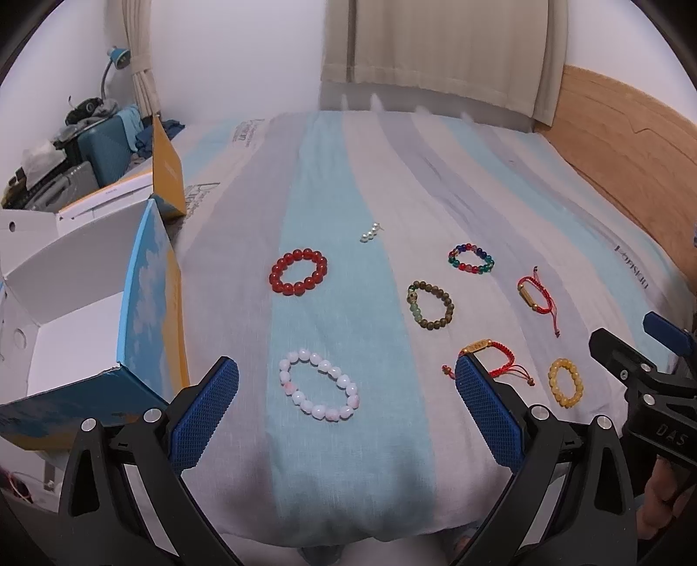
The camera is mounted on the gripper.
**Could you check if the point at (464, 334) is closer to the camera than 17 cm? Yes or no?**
no

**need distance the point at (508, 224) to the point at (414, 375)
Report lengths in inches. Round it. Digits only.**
15

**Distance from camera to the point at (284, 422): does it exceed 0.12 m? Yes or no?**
yes

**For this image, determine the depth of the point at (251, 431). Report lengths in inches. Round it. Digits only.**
8

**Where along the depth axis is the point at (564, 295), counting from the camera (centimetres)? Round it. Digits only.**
32

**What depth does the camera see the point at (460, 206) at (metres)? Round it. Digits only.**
0.49

